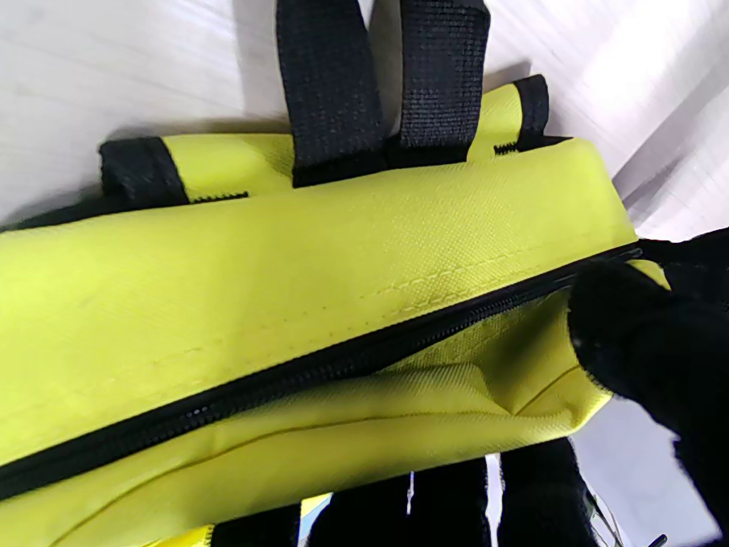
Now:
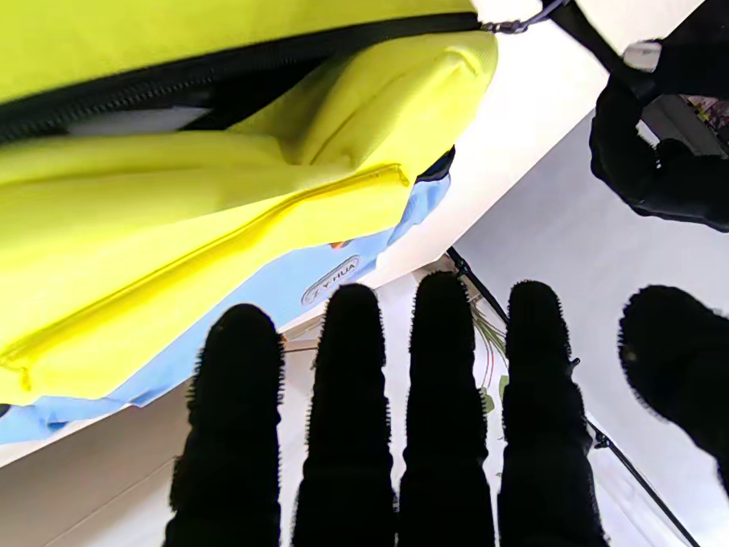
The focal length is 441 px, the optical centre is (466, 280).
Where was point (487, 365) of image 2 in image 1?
hidden
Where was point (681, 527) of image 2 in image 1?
out of view
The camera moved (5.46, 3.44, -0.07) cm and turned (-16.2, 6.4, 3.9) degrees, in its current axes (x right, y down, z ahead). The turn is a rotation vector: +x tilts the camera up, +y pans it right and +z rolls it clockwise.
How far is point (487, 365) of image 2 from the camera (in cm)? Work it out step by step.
Match in image 1: hidden, so can't triangulate
Depth ≈ 97.6 cm
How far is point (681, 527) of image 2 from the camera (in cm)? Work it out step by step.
Match in image 1: out of view, so can't triangulate
Depth ≈ 111.3 cm
